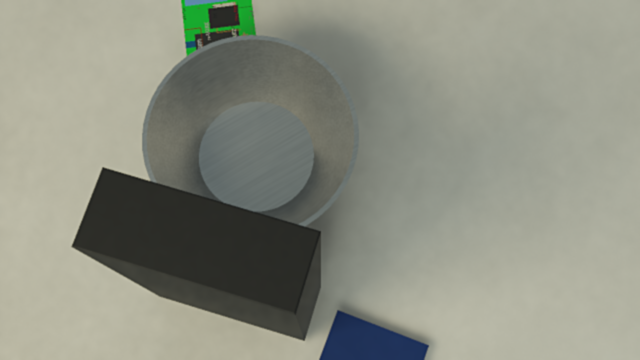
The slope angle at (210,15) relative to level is 0°.
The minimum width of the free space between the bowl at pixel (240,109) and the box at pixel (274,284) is 5 mm.
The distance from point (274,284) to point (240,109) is 249 mm.
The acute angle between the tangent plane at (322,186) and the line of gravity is 30°.
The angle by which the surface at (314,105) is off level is 60°.
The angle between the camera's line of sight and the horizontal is 75°.
